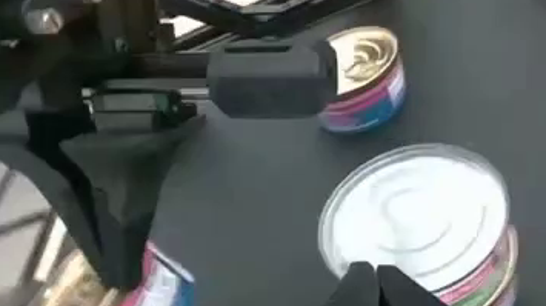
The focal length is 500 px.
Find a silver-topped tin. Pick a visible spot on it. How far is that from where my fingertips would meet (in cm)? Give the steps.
Where the fingertips would meet: at (375, 282), depth ≈ 10.9 cm
Silver-topped tin: at (416, 211), depth ≈ 22.6 cm
Forward = object depth − fingertip depth = 22.6 − 10.9 = 11.7 cm
Right of the fingertips ≈ 3.0 cm
Down from the fingertips ≈ -1.2 cm
Straight-line distance = √(forward² + right² + down²) = √(11.7² + 3.0² + (-1.2)²) = 12.1 cm
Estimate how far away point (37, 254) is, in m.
0.454
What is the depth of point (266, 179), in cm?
40.2
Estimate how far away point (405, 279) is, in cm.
9.6
